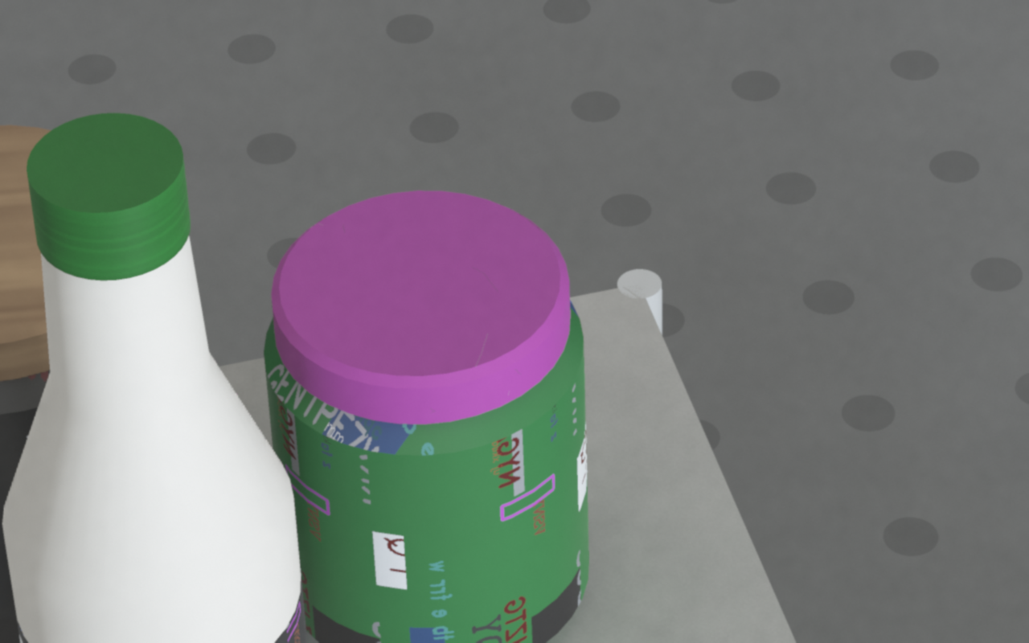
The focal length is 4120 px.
Estimate how far from the lens pixel (853, 206) is. In millimetres, please.
1465
How far does the bottle at (139, 422) lie from the point of view of this shot in millimetres?
810
What depth does the camera see pixel (360, 358) at in millimetres?
937
